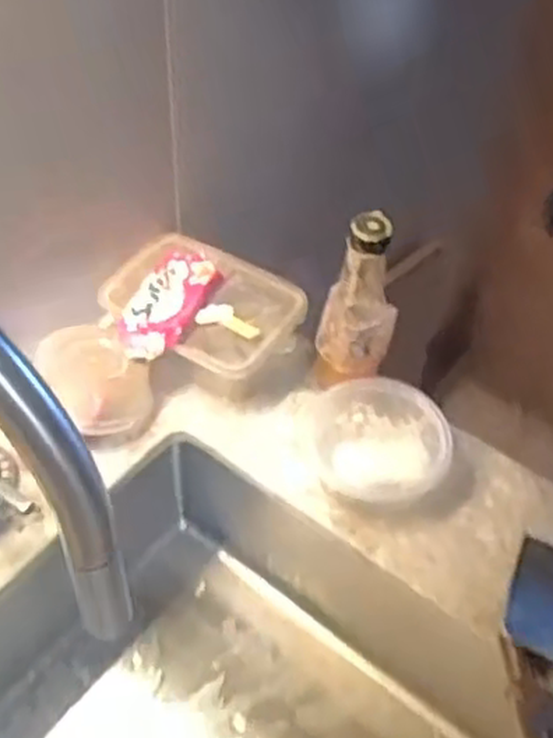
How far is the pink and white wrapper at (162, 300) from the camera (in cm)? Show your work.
Opposite edges: (201, 256), (130, 358)
Physical span ≈ 11.4 cm
Span in pixels = √((201 - 130)² + (358 - 256)²) = 124 px
Focal length ≈ 870 px
Distance = focal length × physical span / span in pixels = 870 × 11.4 / 124 = 80.0 cm
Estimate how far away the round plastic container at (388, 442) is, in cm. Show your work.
Opposite edges: (305, 444), (453, 444)
Physical span ≈ 12.6 cm
Span in pixels = 453 - 305 = 148 px
Distance = focal length × physical span / span in pixels = 870 × 12.6 / 148 = 74.1 cm
